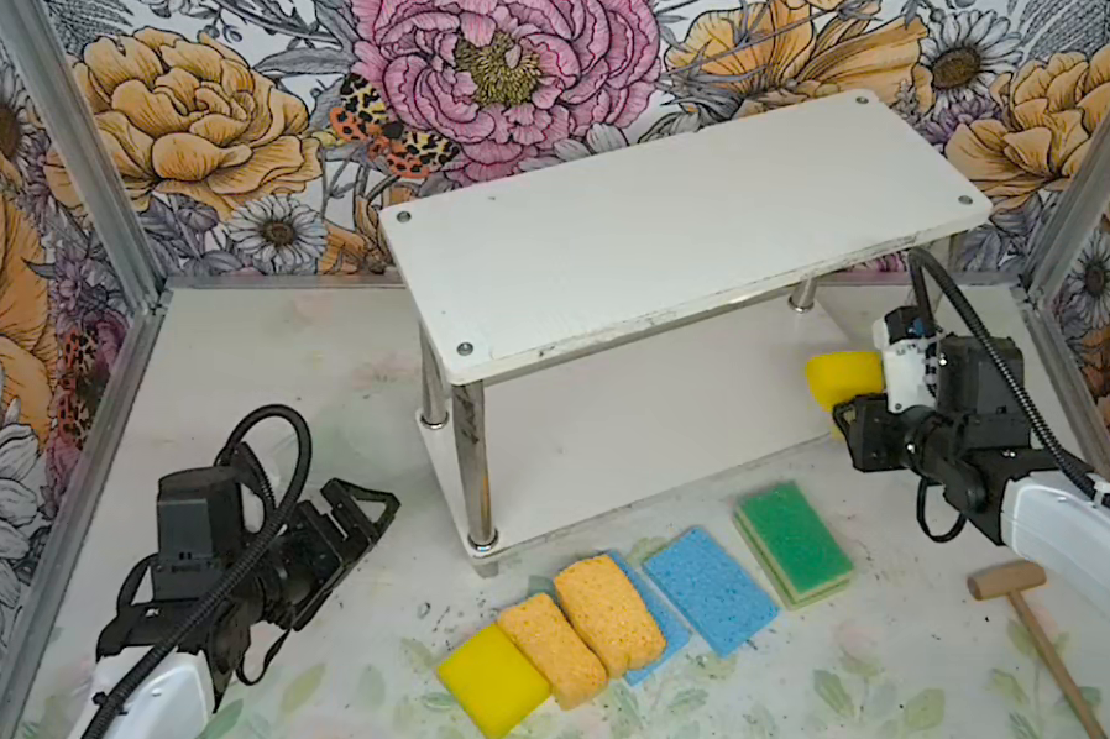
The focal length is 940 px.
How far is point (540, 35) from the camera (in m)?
1.022
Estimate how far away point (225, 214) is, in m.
1.212
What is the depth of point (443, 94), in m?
1.078
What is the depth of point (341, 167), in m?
1.155
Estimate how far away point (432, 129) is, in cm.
111.3
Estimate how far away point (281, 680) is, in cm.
89.5
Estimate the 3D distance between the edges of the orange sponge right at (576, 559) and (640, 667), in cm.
11.9
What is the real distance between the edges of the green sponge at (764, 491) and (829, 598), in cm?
12.4
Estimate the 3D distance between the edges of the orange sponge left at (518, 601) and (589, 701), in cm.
11.4
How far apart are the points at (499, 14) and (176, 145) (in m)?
0.430
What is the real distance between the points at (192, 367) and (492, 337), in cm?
59.0
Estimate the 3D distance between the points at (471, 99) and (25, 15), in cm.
46.6
